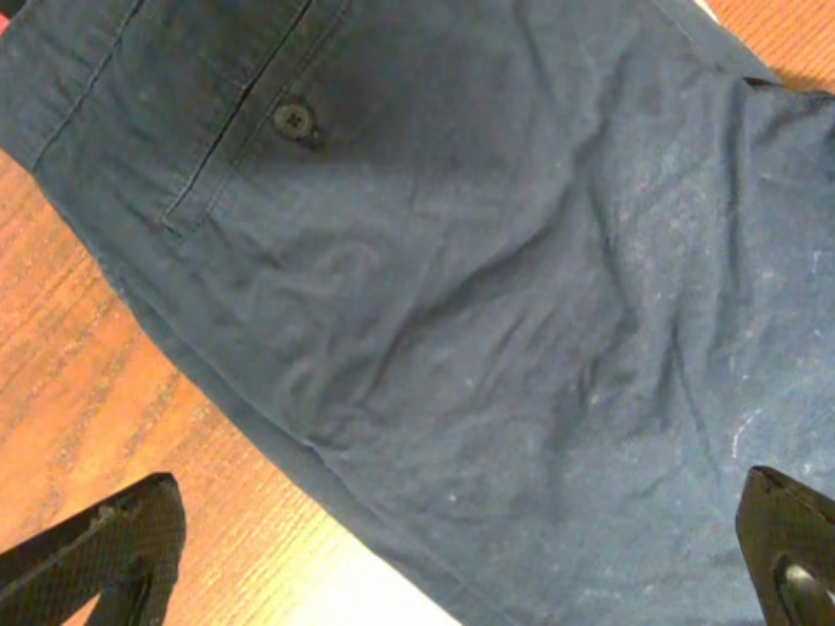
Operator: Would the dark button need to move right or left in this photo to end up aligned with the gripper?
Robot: right
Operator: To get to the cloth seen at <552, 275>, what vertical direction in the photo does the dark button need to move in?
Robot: down
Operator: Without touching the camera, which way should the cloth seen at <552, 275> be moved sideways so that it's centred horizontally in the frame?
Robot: left
